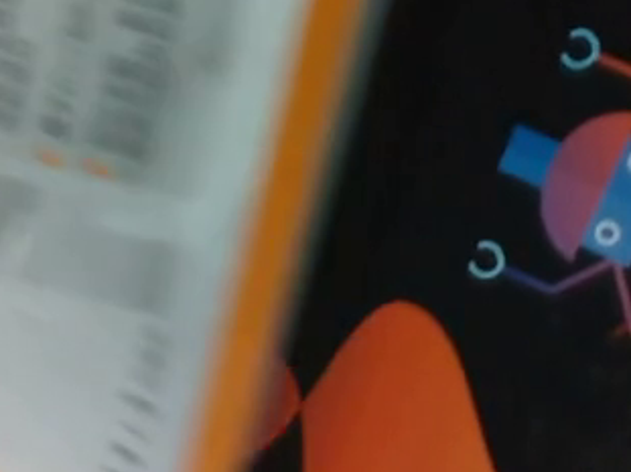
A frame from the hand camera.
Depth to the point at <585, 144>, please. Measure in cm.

20.5

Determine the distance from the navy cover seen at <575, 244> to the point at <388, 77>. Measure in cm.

4.4

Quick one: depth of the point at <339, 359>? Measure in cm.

22.6

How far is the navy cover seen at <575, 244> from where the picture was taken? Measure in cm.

20.7

